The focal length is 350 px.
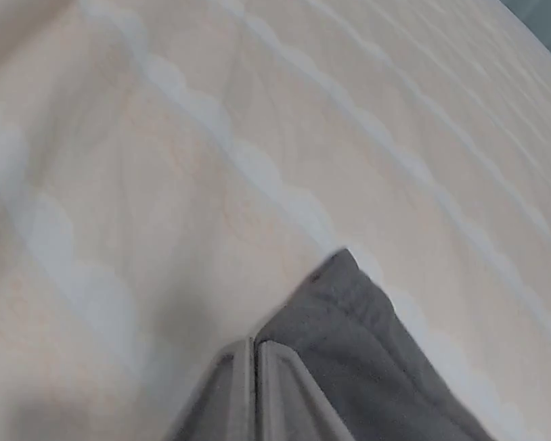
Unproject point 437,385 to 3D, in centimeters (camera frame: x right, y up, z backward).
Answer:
(6.2, -6.4, -12.5)

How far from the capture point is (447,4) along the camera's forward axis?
39.4 cm

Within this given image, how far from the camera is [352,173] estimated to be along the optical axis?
15.8 cm

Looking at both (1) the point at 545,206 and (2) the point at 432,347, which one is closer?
(2) the point at 432,347

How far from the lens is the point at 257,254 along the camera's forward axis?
12.0 centimetres

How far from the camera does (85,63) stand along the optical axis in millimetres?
119

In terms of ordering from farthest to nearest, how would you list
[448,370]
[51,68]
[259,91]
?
1. [259,91]
2. [448,370]
3. [51,68]

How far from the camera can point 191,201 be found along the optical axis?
0.12m

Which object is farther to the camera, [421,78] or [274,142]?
[421,78]

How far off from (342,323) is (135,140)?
0.315 feet

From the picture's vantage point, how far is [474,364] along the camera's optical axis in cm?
14.3

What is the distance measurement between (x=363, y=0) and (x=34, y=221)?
300 mm

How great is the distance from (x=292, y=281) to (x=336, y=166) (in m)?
0.06

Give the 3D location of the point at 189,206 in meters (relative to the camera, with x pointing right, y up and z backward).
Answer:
(-0.029, 0.004, -0.116)

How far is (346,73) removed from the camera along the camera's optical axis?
19.5 cm

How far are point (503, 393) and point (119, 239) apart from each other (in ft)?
0.58

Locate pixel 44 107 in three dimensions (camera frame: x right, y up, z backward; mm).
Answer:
(-81, 38, -104)

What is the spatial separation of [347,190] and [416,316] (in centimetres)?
6.1

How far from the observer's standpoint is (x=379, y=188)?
0.16 metres

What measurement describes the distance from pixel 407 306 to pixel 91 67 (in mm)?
160

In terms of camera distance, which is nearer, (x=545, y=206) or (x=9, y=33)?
(x=9, y=33)

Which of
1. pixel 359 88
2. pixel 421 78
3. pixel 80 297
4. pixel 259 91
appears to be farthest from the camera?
pixel 421 78

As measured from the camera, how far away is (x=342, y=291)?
0.12 meters
